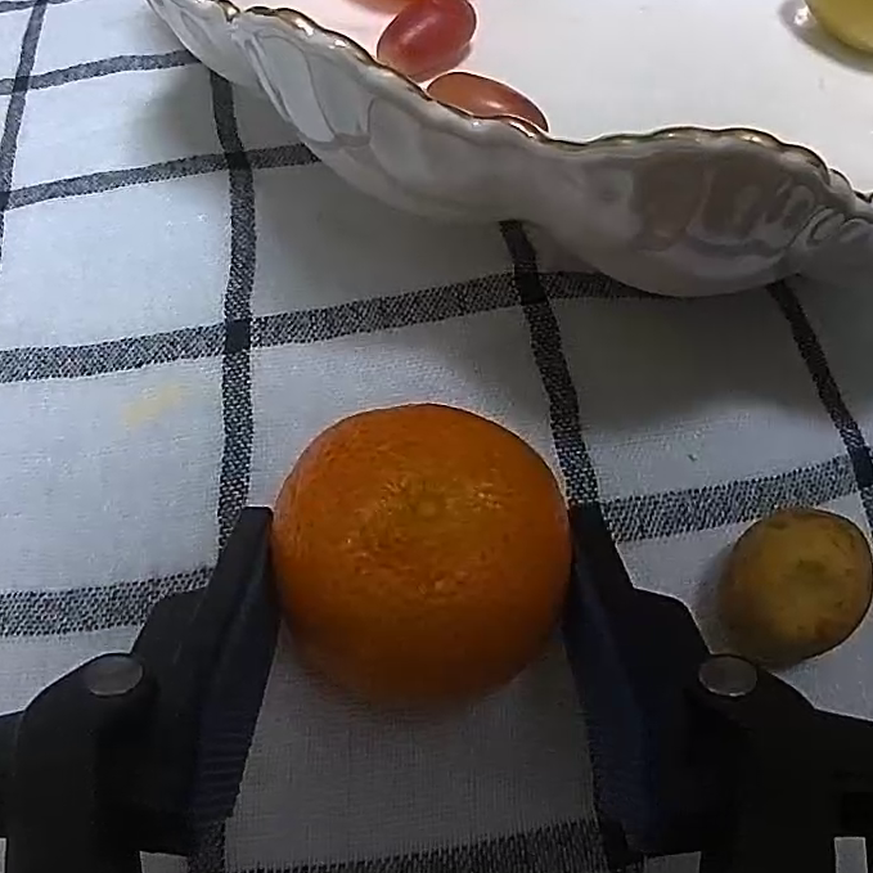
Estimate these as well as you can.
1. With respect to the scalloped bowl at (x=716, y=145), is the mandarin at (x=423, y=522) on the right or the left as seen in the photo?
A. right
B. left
B.
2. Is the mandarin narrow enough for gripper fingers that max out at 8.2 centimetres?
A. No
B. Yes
B.
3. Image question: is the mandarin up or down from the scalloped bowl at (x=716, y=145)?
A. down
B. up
A.
